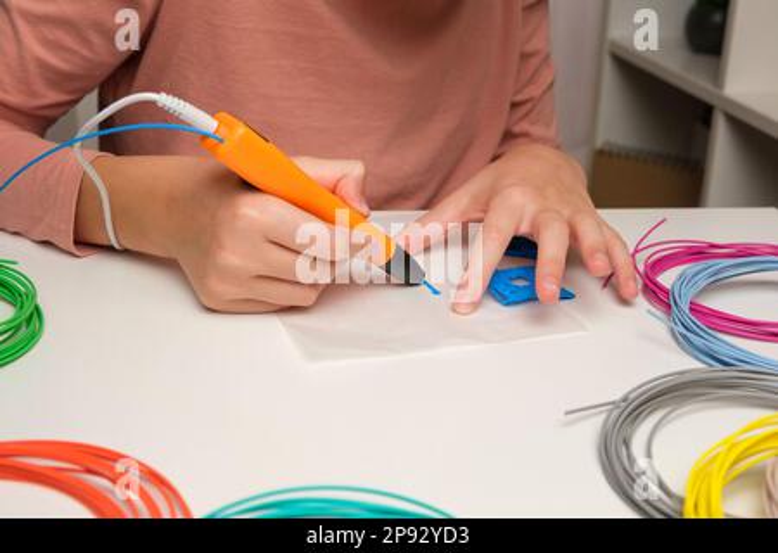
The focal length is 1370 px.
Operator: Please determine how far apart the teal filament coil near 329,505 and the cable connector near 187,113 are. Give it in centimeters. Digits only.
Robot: 26
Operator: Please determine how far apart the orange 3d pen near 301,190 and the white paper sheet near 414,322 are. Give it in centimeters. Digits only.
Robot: 11
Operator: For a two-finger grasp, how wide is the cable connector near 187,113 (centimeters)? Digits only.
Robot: 1
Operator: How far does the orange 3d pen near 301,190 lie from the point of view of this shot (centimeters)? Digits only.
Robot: 87
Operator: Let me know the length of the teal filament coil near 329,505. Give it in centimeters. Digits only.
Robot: 13
